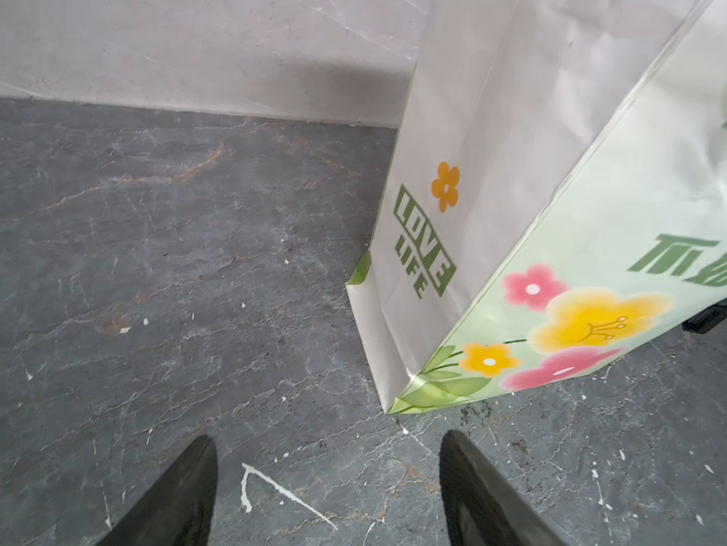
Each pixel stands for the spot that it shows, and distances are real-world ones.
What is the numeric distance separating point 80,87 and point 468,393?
0.501 metres

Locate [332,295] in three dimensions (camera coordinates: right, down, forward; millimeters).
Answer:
(-30, 18, 309)

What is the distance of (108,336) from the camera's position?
9.13 inches

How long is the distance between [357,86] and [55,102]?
36.0 cm

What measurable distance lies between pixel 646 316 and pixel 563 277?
0.046 metres

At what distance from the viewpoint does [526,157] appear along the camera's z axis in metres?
0.145

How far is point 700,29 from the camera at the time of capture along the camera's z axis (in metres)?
0.105

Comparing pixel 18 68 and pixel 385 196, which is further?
pixel 18 68

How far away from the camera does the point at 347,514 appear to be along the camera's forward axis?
222mm

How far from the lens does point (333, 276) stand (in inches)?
12.61

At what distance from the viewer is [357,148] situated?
442mm

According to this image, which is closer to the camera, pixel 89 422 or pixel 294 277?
pixel 89 422

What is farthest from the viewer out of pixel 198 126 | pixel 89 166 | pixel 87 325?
pixel 198 126

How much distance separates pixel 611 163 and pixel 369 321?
8.15 inches

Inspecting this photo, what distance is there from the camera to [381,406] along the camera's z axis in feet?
0.875

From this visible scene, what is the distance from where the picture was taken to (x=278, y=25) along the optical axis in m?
0.381

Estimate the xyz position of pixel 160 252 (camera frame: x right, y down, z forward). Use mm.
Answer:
(-177, -17, 279)

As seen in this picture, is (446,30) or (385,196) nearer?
(446,30)

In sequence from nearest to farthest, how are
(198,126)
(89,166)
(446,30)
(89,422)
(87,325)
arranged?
1. (446,30)
2. (89,422)
3. (87,325)
4. (89,166)
5. (198,126)

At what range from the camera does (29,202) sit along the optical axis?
26.7cm

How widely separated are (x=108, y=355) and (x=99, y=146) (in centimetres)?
22.0

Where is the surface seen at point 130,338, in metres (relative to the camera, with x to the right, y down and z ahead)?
(-0.172, 0.045, 0.235)

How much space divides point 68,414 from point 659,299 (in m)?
0.323
